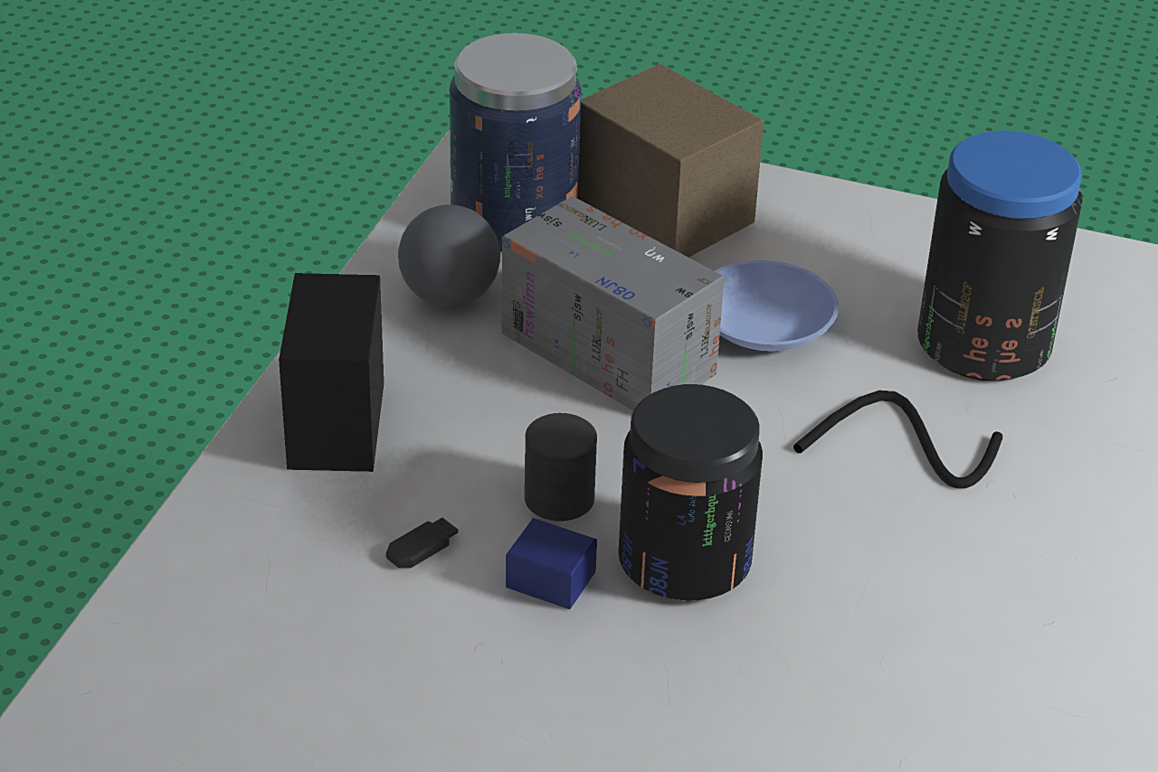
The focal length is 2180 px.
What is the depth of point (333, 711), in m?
1.150
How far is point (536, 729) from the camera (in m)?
1.144
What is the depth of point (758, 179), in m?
1.499
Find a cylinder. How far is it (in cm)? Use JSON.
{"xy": [560, 466], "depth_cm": 124.5}
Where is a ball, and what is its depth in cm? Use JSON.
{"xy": [449, 255], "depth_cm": 138.9}
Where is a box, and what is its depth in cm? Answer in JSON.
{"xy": [332, 371], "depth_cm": 125.5}
